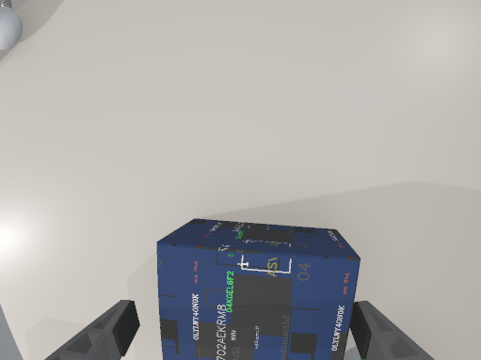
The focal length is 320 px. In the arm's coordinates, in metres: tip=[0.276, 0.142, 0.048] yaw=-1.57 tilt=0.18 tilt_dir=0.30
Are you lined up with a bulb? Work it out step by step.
Bulb: at (4, 24)
Spot straight below the gripper: (251, 279)
Error right in the image ≈ -0.166 m
Error up in the image ≈ 0.167 m
Image right, in the arm's axes = (cos(yaw), sin(yaw)) = (cos(-1.57), sin(-1.57)) = (0.001, -1.000)
Image up, in the arm's axes = (-sin(yaw), cos(yaw)) = (1.000, 0.001)
Move = error right * image right + error up * image up = -0.166 * (0.001, -1.000) + 0.167 * (1.000, 0.001) = (0.167, 0.166) m
Goal = tip + move = (0.276, 0.142) + (0.167, 0.166) = (0.443, 0.308) m
Length of the move = sqrt(0.167^2 + 0.166^2) = 0.235 m
Lined up (within 0.02 m)? 0.235 >= 0.02, so no
